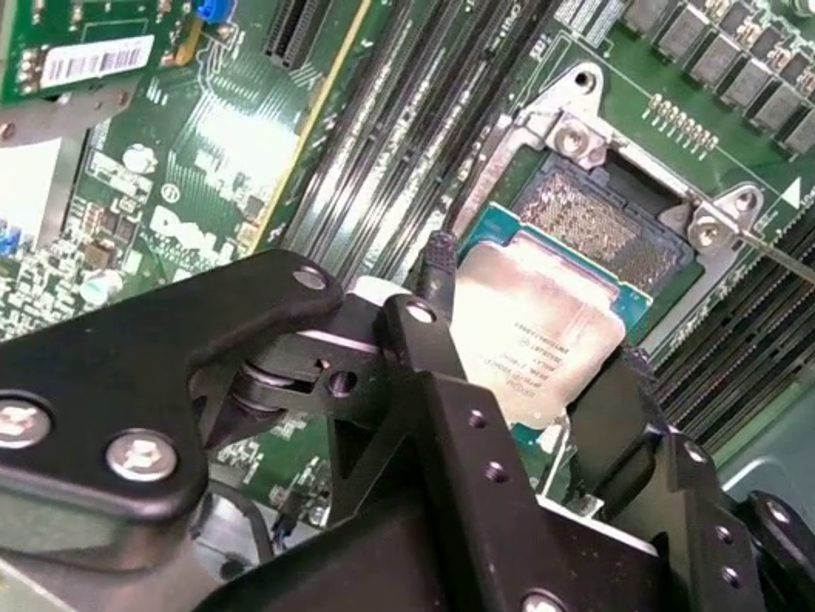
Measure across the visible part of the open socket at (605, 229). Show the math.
Actual span ≈ 5.3 cm
Edges: (529, 180), (678, 276)
Span in the image = √((678 - 529)² + (276 - 180)²) = 177 px
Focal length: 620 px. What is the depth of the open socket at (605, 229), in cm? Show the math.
Distance from the camera = focal length × actual span / span in the image = 620 × 5.3 / 177 = 18.6 cm
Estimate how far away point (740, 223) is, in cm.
17.2
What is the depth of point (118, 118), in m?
0.17
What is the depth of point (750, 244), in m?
0.16
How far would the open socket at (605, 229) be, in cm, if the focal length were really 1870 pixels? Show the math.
Distance from the camera = focal length × actual span / span in the image = 1870 × 5.3 / 177 = 56.0 cm
